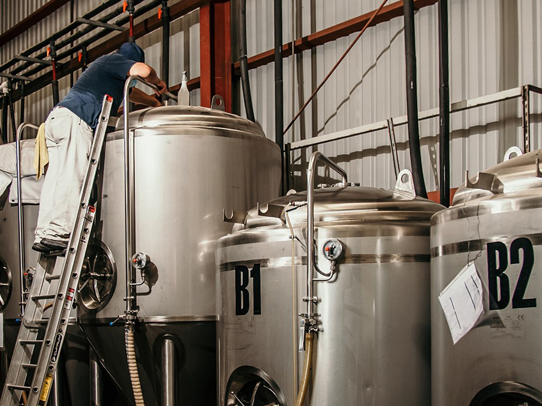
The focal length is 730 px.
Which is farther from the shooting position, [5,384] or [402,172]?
[5,384]

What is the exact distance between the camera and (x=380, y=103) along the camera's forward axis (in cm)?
560

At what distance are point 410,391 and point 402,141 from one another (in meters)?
2.46

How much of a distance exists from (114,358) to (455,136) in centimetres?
273

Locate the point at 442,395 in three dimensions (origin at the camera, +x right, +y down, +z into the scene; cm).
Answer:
(67, 75, 286)

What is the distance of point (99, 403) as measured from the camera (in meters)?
5.37

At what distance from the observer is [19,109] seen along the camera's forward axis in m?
10.5

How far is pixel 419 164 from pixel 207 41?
2.85m

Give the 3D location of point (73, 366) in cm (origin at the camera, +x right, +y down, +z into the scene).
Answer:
(-155, 129, 576)

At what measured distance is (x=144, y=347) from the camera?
4484 mm

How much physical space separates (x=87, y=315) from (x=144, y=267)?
615 millimetres

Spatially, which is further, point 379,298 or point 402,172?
point 402,172

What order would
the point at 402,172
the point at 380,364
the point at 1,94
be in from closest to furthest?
the point at 380,364, the point at 402,172, the point at 1,94

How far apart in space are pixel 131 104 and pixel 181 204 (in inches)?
115

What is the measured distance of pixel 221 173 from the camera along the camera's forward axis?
4.67 meters

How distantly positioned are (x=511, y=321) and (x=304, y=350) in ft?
3.77

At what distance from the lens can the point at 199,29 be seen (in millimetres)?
7125

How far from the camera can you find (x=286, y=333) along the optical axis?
353 cm

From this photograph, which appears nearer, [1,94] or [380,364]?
[380,364]

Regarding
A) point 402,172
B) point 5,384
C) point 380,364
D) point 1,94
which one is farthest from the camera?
point 1,94

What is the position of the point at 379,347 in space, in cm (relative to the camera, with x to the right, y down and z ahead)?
(49, 65, 332)

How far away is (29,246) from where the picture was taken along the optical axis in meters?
5.84

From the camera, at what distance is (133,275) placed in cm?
446
